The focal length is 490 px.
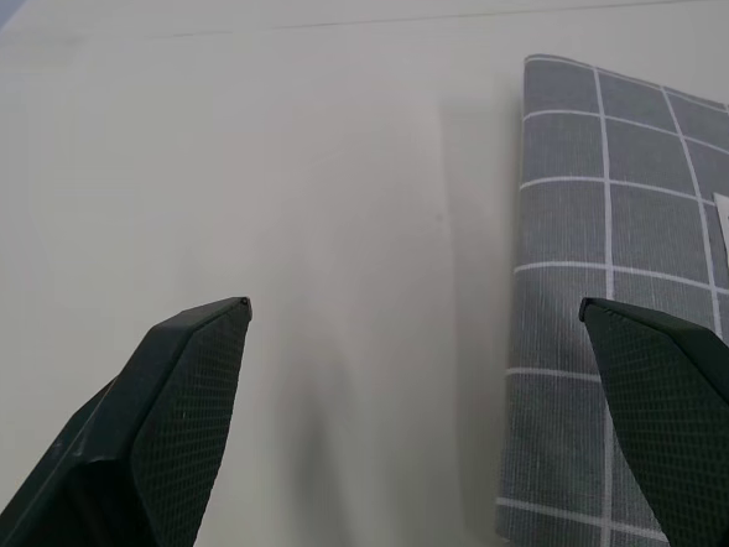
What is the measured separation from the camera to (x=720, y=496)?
6.2 centimetres

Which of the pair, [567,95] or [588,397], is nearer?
[588,397]

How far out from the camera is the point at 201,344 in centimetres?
7.7

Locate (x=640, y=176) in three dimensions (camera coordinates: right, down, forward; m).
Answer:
(0.104, -0.037, 0.183)

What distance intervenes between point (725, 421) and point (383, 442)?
0.355 ft

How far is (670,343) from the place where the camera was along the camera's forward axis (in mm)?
73

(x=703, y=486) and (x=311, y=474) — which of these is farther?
(x=311, y=474)

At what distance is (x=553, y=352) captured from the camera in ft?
0.485

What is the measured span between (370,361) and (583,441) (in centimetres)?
7.2

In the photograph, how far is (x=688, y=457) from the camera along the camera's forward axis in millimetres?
69

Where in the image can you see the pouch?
(563, 314)

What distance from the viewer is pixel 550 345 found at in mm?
149

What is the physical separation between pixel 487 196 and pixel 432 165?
0.033 m

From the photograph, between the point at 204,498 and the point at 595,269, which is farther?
the point at 595,269

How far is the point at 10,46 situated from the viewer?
0.349 meters

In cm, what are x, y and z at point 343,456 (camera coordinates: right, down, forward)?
(-0.7, 5.8, 15.4)

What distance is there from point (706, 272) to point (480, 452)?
0.096m

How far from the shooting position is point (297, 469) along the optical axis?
15.2 cm
